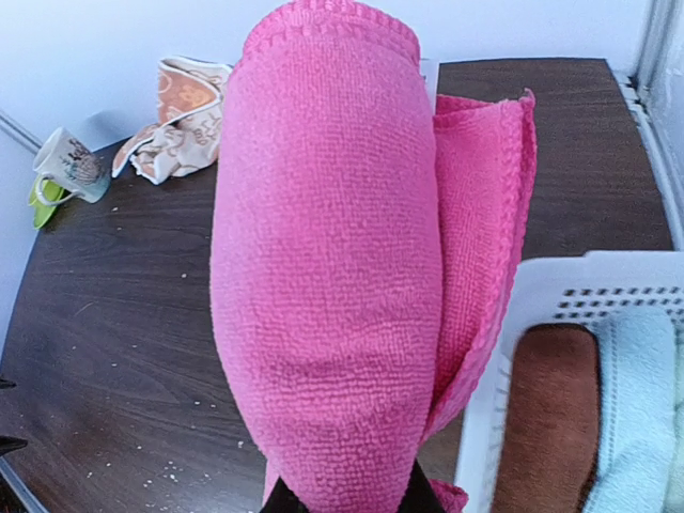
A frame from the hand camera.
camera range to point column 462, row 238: 0.087 m
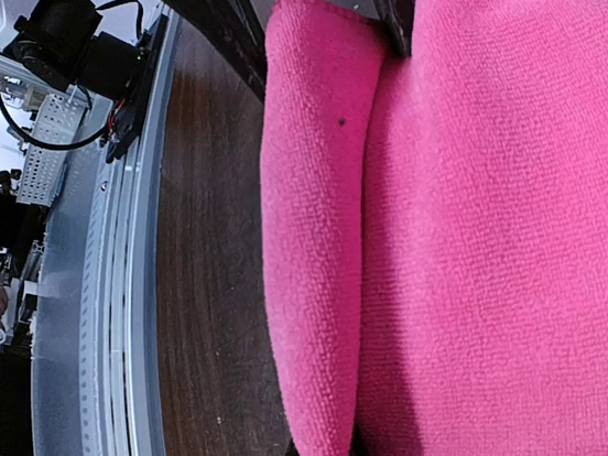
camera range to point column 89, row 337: 0.272 m
